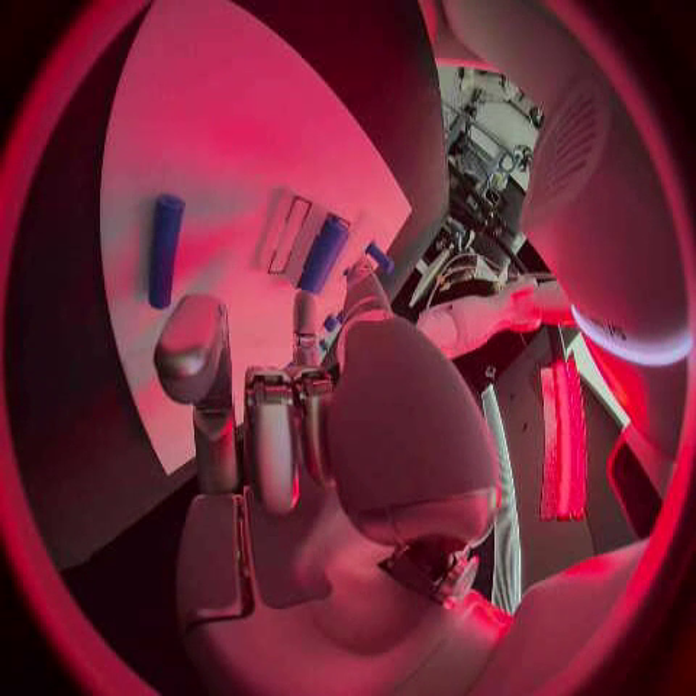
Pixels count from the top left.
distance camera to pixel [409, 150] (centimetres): 19
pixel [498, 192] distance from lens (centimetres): 99
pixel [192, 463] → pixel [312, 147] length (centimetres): 38
